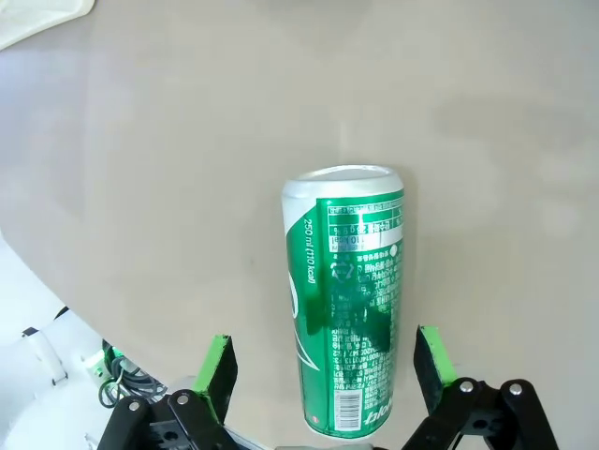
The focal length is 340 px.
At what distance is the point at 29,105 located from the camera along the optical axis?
0.302 m

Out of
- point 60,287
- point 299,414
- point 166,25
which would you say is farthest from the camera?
point 60,287

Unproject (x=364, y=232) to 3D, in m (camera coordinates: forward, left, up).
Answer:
(0.128, -0.025, 0.000)

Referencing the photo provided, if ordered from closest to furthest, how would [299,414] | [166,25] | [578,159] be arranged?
[578,159] → [166,25] → [299,414]

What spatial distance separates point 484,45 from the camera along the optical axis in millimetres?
121

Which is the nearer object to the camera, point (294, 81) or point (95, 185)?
point (294, 81)

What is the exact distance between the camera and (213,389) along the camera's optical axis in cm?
11.9

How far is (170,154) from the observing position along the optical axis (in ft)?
0.706

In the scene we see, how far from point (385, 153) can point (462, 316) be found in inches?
3.72

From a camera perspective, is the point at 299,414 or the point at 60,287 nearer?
the point at 299,414

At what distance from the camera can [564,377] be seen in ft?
0.463

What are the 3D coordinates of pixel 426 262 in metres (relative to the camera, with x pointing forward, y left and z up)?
(0.163, -0.065, -0.015)

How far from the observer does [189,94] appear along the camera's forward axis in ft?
0.642

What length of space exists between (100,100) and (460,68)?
266 millimetres

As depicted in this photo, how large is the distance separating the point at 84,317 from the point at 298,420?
0.954ft

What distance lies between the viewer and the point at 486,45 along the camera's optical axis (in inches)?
4.75

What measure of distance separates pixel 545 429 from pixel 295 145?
0.172 m

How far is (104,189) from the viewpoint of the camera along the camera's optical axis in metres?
0.260

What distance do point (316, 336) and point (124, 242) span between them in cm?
20.5

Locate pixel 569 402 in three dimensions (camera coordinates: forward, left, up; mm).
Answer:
(142, -169, -106)

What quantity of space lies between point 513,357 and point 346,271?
0.117m

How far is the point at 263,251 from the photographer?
20.4 cm

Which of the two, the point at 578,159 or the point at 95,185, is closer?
the point at 578,159
